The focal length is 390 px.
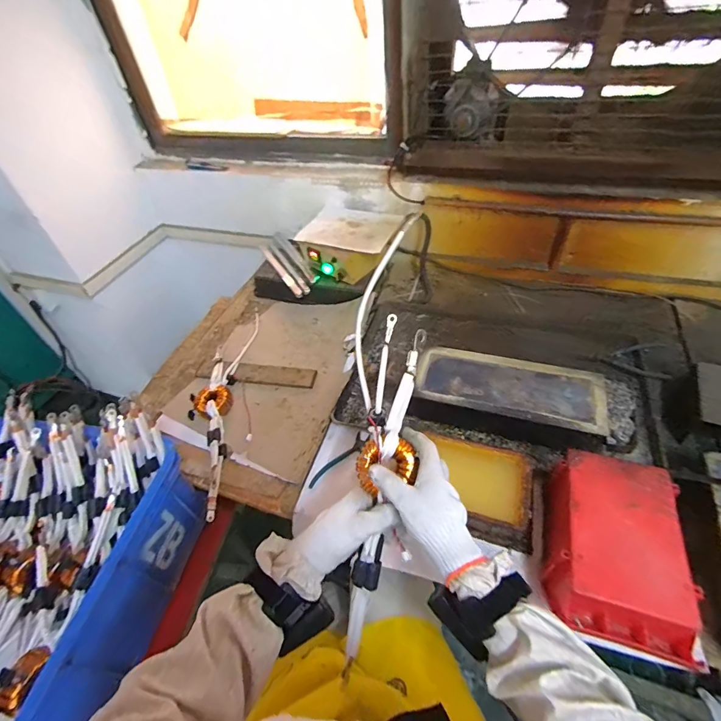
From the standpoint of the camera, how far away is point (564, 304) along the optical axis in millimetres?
1025

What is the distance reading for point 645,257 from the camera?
3.256 feet

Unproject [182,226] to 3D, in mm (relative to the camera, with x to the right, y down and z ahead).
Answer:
(-654, -493, 1432)

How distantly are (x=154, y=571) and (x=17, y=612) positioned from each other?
0.785 feet

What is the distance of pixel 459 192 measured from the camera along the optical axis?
3.461 feet

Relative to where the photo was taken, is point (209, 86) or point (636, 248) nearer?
point (636, 248)

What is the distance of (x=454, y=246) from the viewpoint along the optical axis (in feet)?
3.808

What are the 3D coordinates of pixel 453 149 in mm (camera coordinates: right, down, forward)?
(232, -526, 972)

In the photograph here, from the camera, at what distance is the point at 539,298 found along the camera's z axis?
104.8cm

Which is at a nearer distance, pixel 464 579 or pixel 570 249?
pixel 464 579

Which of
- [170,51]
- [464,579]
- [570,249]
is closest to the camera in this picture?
[464,579]

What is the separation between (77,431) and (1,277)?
1.116 meters

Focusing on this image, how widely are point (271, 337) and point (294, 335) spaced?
0.063 m

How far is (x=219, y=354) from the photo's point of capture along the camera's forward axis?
3.321 ft

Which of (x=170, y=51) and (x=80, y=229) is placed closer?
(x=170, y=51)

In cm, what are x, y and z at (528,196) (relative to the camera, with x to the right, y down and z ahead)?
(43.5, -42.4, 101.0)

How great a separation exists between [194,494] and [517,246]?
3.369 ft

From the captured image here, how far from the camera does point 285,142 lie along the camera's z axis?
120.4 centimetres

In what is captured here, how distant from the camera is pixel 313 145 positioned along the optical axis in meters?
1.186

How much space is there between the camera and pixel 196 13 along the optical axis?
1.042 metres

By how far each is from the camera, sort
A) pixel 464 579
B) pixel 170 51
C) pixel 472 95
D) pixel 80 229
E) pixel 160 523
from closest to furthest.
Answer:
pixel 464 579
pixel 160 523
pixel 472 95
pixel 170 51
pixel 80 229

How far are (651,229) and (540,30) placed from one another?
54.6cm

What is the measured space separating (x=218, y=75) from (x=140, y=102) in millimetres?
358
